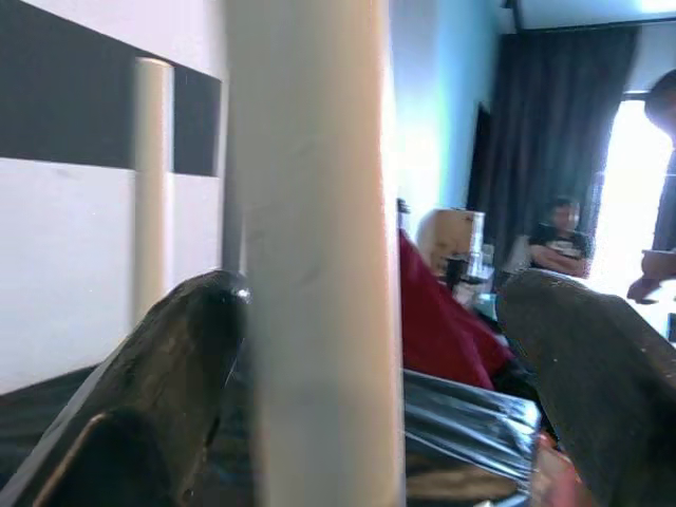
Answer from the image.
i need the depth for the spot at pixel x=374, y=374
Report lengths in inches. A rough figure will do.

~3 in

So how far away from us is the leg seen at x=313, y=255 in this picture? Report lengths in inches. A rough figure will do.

~3 in

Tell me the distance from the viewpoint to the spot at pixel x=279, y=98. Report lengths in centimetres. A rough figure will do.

~7 cm

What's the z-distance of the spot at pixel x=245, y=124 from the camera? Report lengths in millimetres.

~73 mm

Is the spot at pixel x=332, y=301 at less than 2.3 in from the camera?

no

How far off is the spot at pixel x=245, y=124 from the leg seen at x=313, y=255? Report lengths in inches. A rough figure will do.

~1 in

